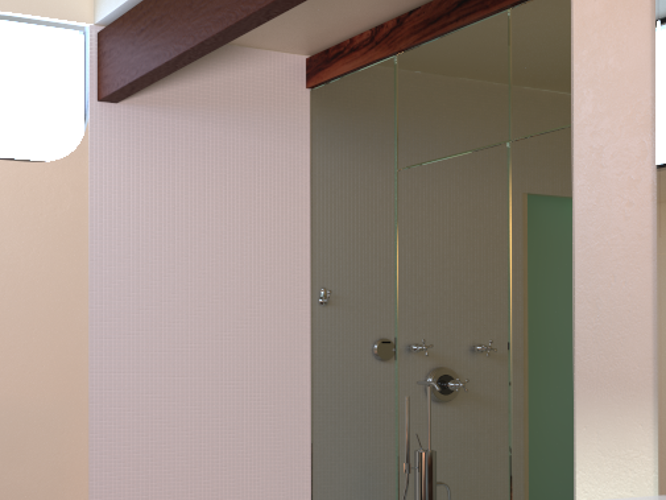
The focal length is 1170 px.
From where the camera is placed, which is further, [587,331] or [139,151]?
[139,151]

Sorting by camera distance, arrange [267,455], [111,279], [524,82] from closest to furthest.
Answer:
[524,82]
[111,279]
[267,455]

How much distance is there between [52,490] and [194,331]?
913 millimetres

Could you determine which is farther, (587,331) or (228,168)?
(228,168)

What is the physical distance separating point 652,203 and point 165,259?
118 inches

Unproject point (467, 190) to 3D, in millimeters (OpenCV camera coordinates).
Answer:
(496, -216, 4436)

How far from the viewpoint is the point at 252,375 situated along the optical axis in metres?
5.14

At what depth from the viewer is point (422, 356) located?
15.1 ft

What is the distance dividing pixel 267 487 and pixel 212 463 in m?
0.29

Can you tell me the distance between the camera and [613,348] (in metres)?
2.34

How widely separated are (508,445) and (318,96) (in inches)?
78.1

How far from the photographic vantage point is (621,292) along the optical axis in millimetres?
2334

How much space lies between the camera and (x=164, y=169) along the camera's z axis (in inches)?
197

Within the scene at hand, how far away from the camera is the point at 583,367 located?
2.40m

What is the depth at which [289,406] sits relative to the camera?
17.1 ft

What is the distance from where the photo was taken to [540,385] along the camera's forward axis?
403 cm

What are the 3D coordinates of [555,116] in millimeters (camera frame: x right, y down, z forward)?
(745, -442, 4069)

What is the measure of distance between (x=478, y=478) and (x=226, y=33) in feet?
5.96

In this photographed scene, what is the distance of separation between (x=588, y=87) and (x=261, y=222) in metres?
2.91

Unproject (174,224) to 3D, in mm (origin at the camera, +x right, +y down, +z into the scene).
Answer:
(-680, -107, 5012)

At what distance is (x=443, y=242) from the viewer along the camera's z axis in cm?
453

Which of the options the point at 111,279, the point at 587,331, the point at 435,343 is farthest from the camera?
the point at 111,279
